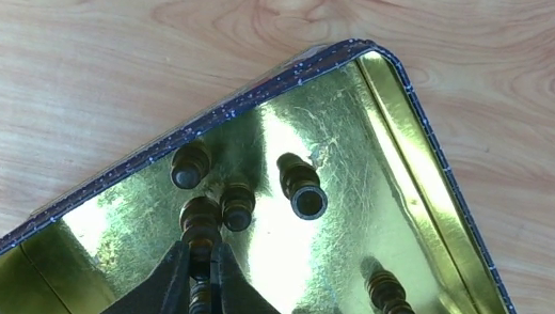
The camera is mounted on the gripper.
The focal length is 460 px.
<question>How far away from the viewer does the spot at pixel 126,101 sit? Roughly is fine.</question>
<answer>19 cm</answer>
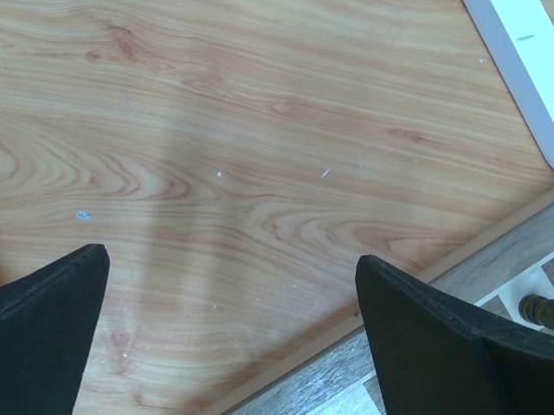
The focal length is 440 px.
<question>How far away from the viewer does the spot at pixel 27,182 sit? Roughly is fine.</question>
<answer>24 cm</answer>
